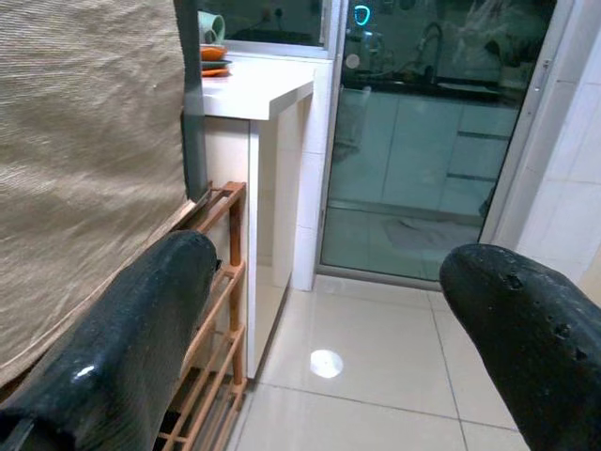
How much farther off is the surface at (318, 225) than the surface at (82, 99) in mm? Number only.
938
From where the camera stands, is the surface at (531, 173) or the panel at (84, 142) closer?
panel at (84, 142)
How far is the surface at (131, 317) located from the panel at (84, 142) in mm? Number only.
301
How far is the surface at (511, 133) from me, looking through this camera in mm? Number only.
1147
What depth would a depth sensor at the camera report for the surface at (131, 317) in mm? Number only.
62
